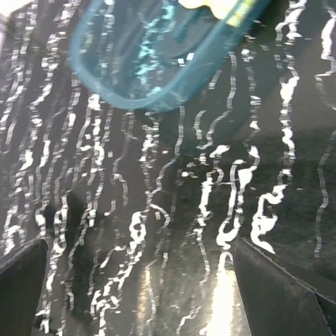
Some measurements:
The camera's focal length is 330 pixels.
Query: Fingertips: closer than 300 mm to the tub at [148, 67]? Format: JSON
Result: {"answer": false}
